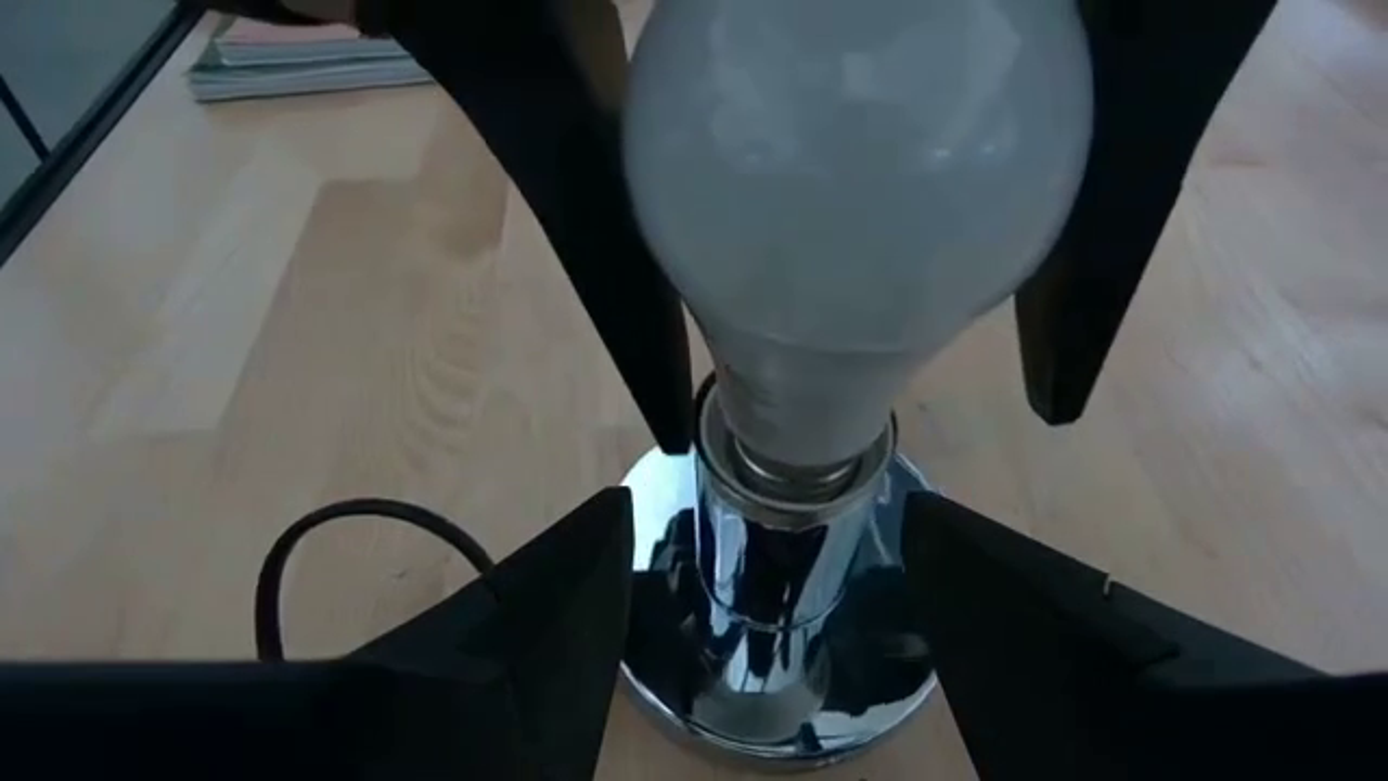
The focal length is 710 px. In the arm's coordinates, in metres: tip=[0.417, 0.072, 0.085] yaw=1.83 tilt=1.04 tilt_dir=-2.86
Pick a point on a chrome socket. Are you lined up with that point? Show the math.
Chrome socket: at (786, 569)
Where the gripper would land if lowered vertically: (764, 513)
Gap right in the image ≈ 0.007 m
Gap up in the image ≈ 0.007 m, after correcting for the viewing angle (in raw pixels, the point is below the landing spot)
Image right, in the arm's axes = (cos(yaw), sin(yaw)) = (cos(1.83), sin(1.83)) = (-0.256, 0.967)
Image up, in the arm's axes = (-sin(yaw), cos(yaw)) = (-0.967, -0.256)
Move = gap right * image right + gap up * image up = 0.007 * (-0.256, 0.967) + 0.007 * (-0.967, -0.256) = (-0.009, 0.005) m
Target = tip + move = (0.417, 0.072) + (-0.009, 0.005) = (0.408, 0.077) m
Length of the move = sqrt((-0.009)^2 + 0.005^2) = 0.010 m
Lined up (within 0.02 m)? 0.010 < 0.02, so yes
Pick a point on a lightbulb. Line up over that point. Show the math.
Lightbulb: at (857, 152)
Where the gripper would land if lowered vertically: (764, 513)
Gap right in the image ≈ 0.006 m
Gap up in the image ≈ 0.005 m
Image right, in the arm's axes = (cos(yaw), sin(yaw)) = (cos(1.83), sin(1.83)) = (-0.256, 0.967)
Image up, in the arm's axes = (-sin(yaw), cos(yaw)) = (-0.967, -0.256)
Move = gap right * image right + gap up * image up = 0.006 * (-0.256, 0.967) + 0.005 * (-0.967, -0.256) = (-0.006, 0.005) m
Target = tip + move = (0.417, 0.072) + (-0.006, 0.005) = (0.411, 0.077) m
Length of the move = sqrt((-0.006)^2 + 0.005^2) = 0.008 m
Lined up before the move (within 0.02 m)? 0.008 < 0.02, so yes
